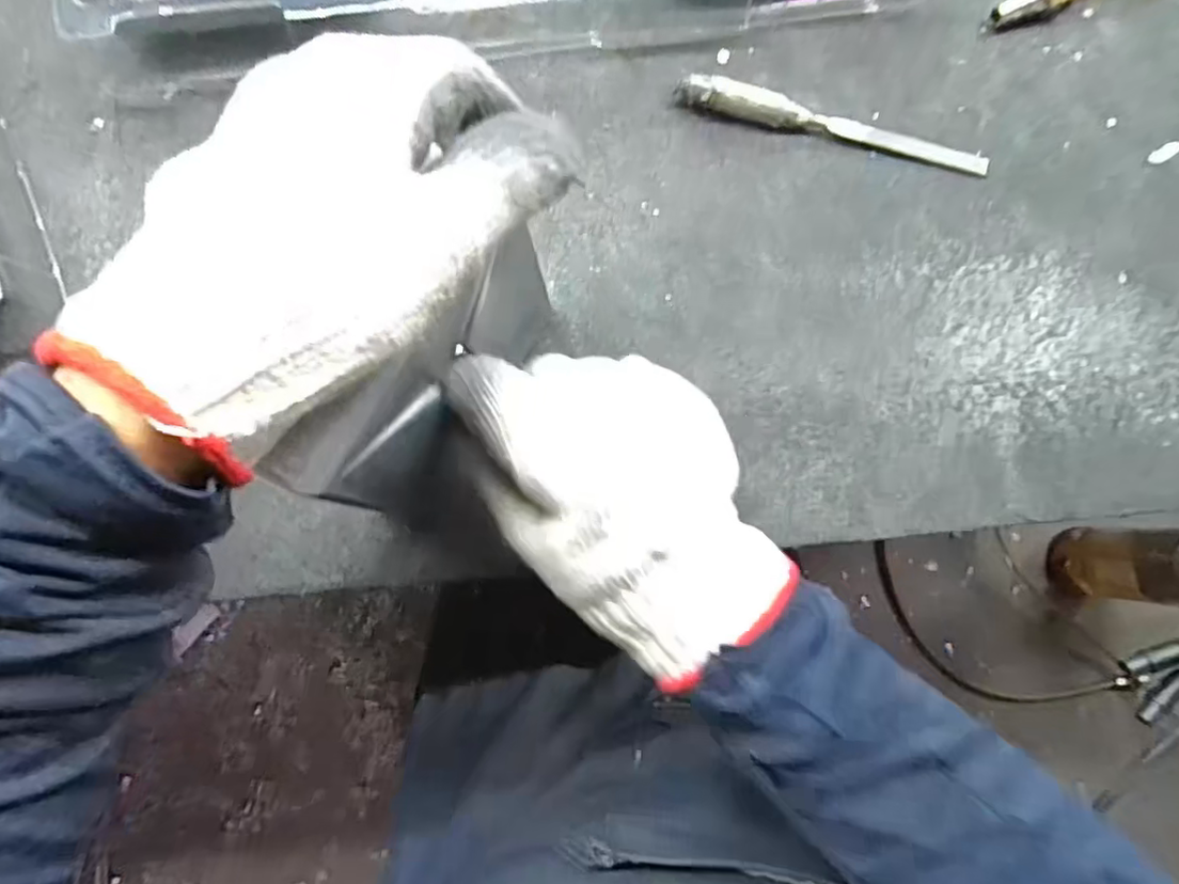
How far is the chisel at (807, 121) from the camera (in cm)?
36.9
